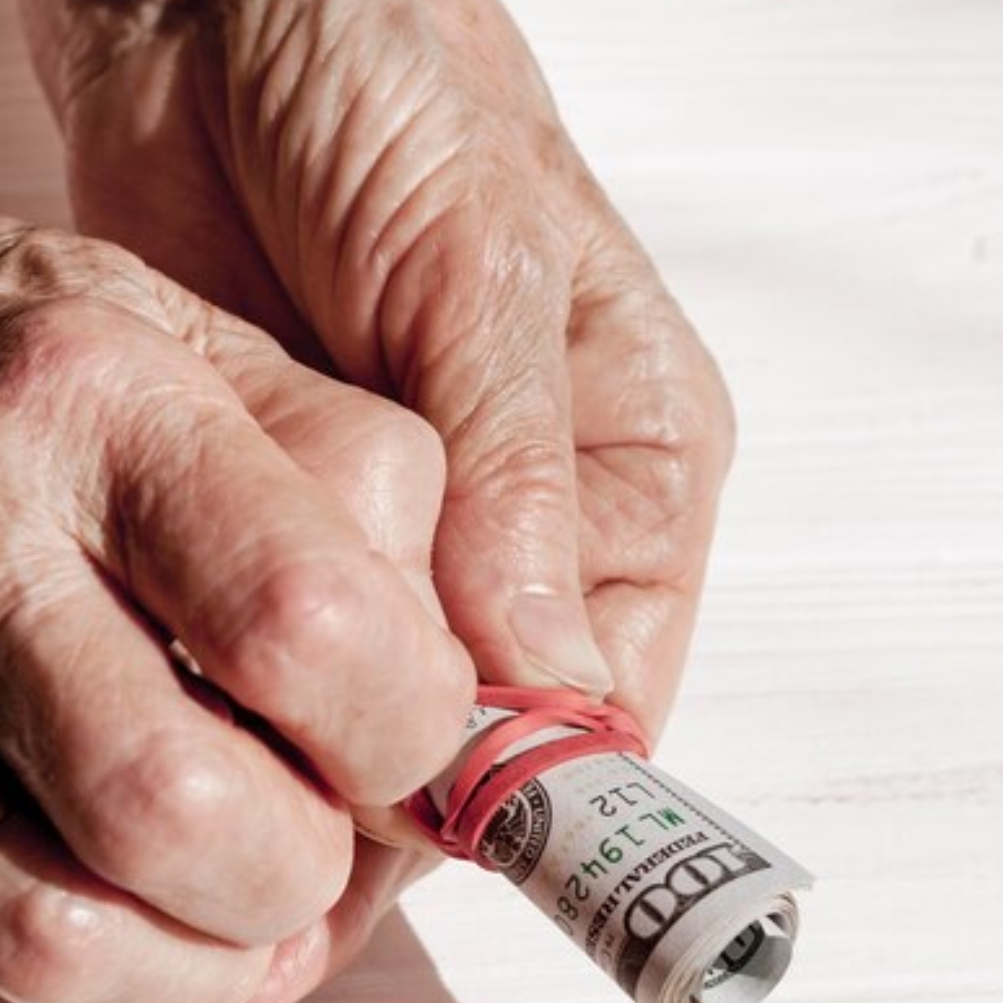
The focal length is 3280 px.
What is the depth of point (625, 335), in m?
0.454
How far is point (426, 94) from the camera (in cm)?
45.7
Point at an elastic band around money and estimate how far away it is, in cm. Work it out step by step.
Pixel: (519, 768)
Opposite edges: (423, 828), (605, 703)
Size in pixels = √((605 - 423)² + (828 - 703)²) = 221 px
Actual size ≈ 2.7 cm
Depth = focal length · actual size / size in pixels = 3280 · 2.7 / 221 = 40.1 cm
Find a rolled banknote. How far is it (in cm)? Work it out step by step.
Pixel: (618, 853)
Opposite edges: (467, 729), (773, 983)
Size in pixels = √((773 - 467)² + (983 - 729)²) = 398 px
Actual size ≈ 4.6 cm
Depth = focal length · actual size / size in pixels = 3280 · 4.6 / 398 = 37.9 cm
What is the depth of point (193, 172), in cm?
48.2
